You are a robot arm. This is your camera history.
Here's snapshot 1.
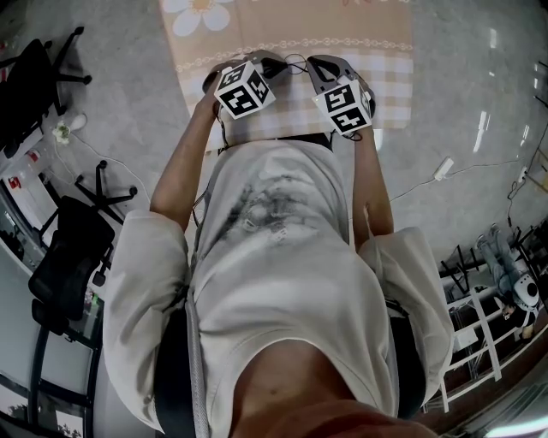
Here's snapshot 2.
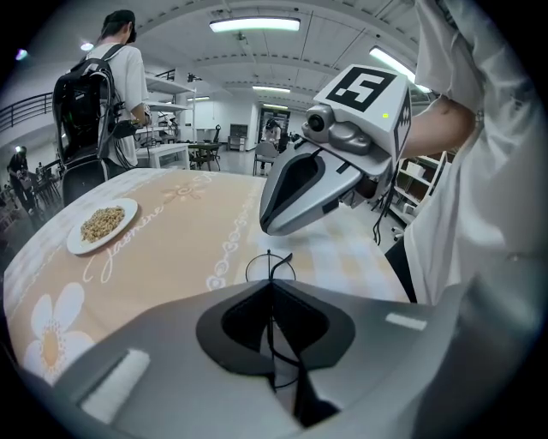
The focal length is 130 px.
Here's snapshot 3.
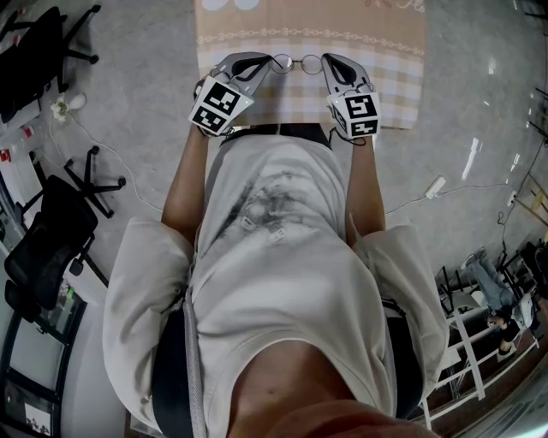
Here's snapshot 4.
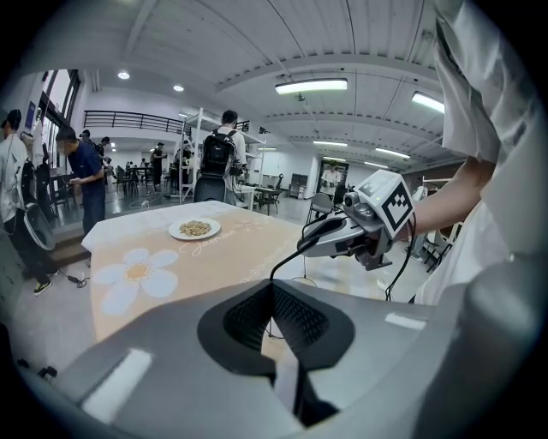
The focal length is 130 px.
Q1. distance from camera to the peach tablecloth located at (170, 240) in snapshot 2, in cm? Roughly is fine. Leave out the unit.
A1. 15

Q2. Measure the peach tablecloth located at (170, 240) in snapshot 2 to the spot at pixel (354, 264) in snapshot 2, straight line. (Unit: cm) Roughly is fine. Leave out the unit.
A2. 25

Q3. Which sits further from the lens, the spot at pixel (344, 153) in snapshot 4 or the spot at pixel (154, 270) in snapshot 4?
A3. spot at pixel (344, 153) in snapshot 4

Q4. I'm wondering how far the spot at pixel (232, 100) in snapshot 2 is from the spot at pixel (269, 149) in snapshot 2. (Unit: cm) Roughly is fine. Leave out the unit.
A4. 319

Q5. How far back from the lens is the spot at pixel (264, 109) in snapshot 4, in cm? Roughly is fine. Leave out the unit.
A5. 313

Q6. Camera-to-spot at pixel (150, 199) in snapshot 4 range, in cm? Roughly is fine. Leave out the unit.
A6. 246

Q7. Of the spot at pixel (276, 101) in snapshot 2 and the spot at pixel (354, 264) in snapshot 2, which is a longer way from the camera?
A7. spot at pixel (276, 101) in snapshot 2

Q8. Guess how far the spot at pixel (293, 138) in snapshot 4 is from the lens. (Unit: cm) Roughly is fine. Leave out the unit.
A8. 464

